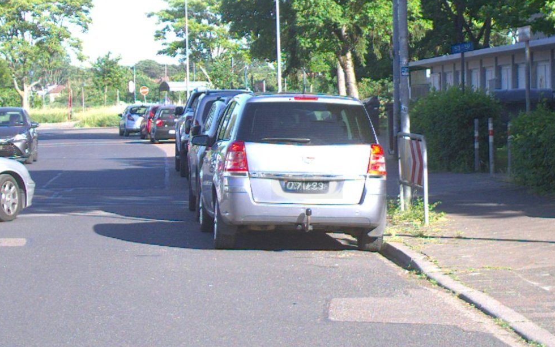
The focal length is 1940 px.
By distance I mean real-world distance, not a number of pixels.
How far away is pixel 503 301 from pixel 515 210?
798cm

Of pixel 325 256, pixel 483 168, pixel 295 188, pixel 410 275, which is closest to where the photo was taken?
pixel 410 275

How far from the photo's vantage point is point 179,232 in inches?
767

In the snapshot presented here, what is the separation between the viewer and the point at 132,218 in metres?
22.0

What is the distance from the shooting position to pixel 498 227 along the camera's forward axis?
1921cm

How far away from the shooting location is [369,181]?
1922 cm

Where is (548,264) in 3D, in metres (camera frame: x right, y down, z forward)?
(2.21, 0.74, 15.86)

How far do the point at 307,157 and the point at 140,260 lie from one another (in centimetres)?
296

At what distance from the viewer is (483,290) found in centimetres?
1452

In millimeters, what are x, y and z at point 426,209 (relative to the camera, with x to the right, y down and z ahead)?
(1712, 413, 22335)

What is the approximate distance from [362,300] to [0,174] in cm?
1199

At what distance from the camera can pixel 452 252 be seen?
1732 centimetres

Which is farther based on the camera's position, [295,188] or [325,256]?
[295,188]

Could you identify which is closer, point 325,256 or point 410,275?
point 410,275

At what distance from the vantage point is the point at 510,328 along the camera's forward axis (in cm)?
1189

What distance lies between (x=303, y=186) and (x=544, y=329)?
7257mm

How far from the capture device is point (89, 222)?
21033 mm

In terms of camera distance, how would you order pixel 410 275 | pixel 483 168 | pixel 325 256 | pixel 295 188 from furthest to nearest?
pixel 483 168 > pixel 295 188 > pixel 325 256 > pixel 410 275

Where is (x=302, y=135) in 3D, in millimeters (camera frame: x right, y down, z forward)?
(249, -374, 19113)

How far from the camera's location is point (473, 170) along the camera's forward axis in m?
30.2

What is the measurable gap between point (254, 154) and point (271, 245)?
4.62 feet

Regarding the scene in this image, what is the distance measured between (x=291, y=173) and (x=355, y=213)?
0.86 metres
